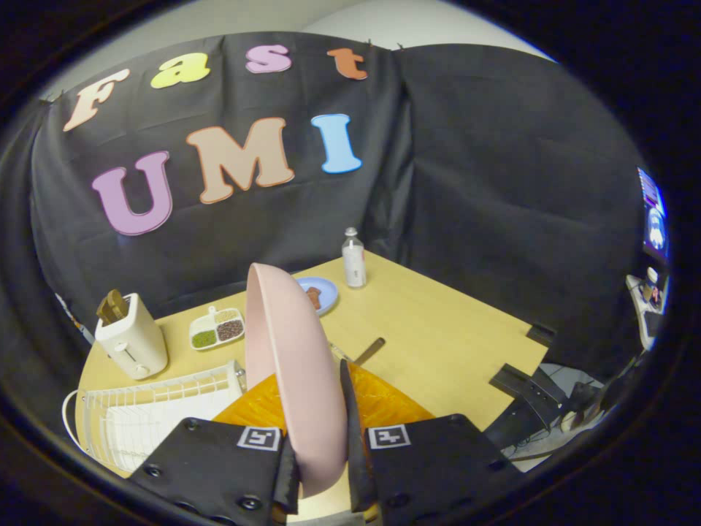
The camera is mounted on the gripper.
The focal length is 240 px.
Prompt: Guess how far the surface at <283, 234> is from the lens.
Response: 36.8 inches

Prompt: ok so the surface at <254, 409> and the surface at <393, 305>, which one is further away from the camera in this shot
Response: the surface at <393, 305>

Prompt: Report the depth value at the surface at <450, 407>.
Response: 12.1 inches

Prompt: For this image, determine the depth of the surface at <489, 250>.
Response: 38.3 inches

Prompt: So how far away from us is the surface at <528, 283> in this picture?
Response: 33.4 inches

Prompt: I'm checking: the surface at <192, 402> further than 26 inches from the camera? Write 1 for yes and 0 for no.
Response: 0

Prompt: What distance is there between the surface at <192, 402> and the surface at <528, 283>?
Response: 48.9 inches

